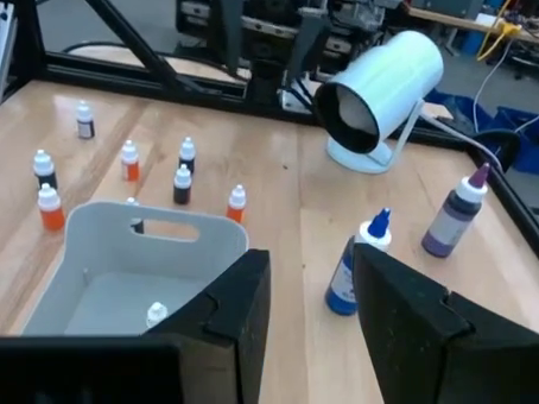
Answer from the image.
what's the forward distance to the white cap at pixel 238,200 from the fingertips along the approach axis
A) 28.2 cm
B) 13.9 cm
A
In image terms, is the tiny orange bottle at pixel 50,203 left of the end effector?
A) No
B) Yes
B
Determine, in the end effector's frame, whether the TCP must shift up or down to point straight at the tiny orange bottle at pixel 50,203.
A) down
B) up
A
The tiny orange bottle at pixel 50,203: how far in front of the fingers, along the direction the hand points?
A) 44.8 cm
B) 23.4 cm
B
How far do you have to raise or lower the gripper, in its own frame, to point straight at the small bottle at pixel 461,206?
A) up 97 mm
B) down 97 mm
B
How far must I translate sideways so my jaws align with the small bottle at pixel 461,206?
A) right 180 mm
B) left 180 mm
A
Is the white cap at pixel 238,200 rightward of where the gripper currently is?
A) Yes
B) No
B
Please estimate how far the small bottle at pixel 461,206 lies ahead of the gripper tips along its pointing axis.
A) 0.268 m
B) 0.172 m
A
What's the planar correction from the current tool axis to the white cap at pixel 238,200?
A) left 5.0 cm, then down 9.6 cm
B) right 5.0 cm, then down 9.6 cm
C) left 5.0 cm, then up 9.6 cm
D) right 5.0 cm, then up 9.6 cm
A
